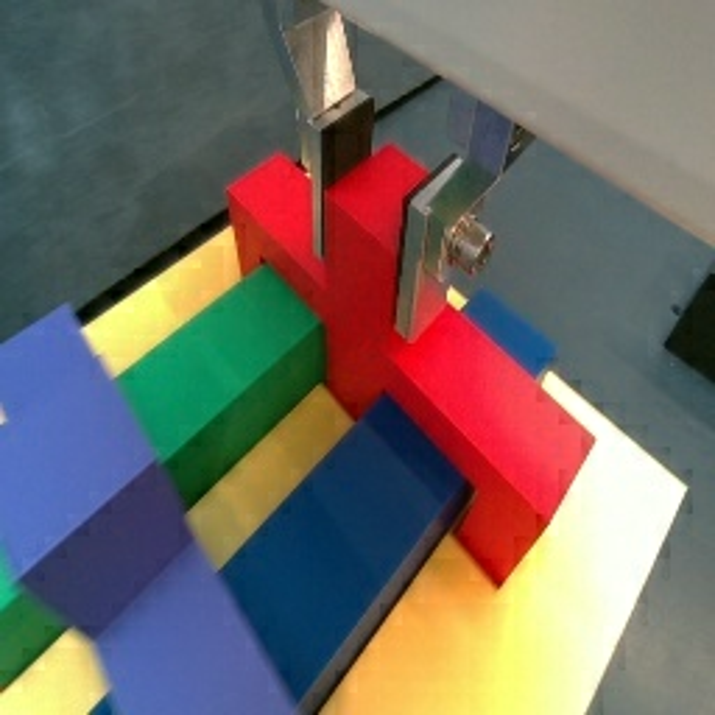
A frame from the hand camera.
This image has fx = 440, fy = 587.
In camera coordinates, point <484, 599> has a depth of 154 millimeters.
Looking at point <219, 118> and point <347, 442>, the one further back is point <219, 118>.
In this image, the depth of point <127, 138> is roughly 294 millimeters.
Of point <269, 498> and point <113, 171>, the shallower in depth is point <269, 498>.
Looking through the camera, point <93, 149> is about 284 millimeters away.
